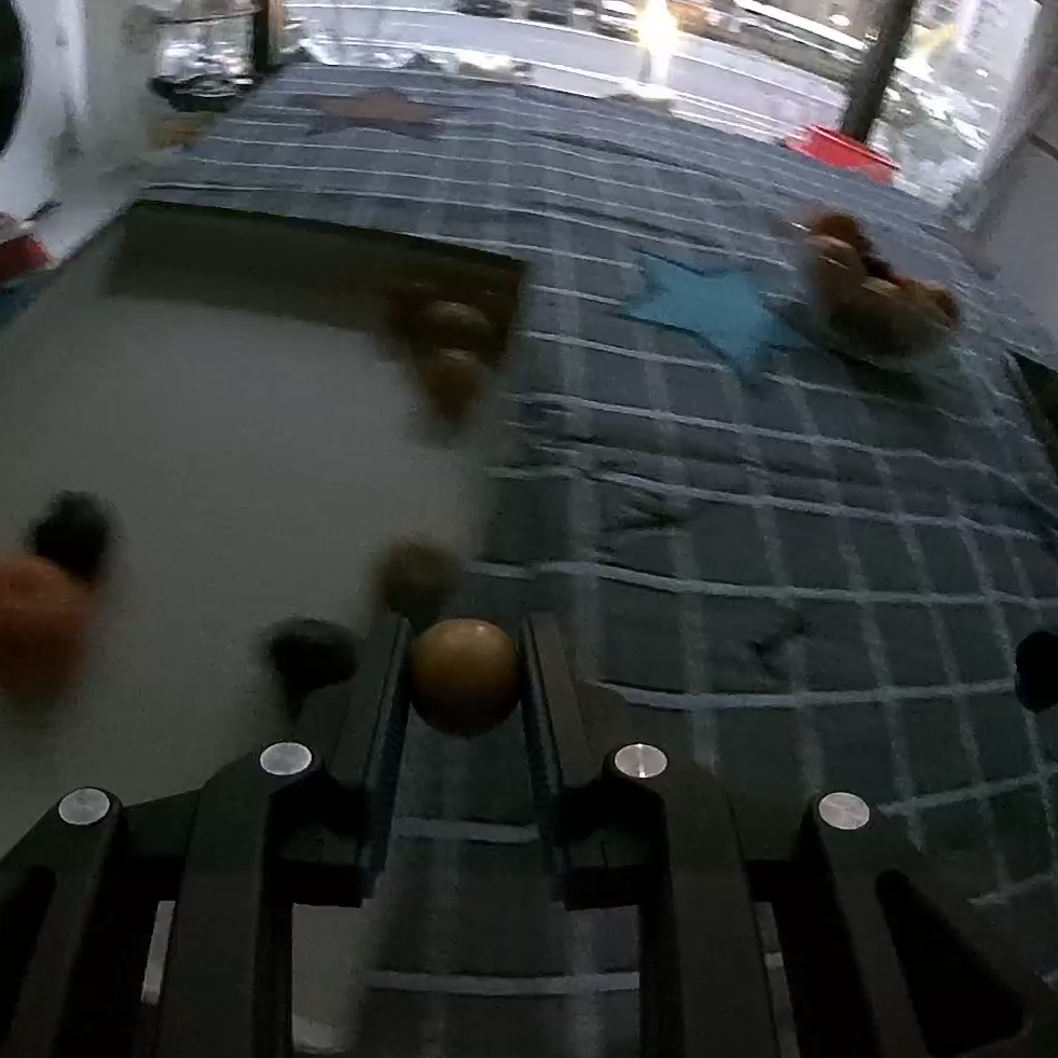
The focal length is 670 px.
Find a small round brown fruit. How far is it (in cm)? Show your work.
Position in the image: (465, 675)
Edges: (465, 618), (465, 736)
Span in pixels = 736 − 618 = 118 px
Physical span ≈ 2.0 cm
Distance from the camera = focal length × physical span / span in pixels = 670 × 2.0 / 118 = 11.4 cm
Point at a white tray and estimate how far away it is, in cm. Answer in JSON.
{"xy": [200, 414], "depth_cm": 24.1}
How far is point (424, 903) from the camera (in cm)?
14.0
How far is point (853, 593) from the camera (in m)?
0.223
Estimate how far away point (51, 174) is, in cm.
141.2
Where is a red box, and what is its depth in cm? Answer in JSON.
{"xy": [842, 146], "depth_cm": 140.6}
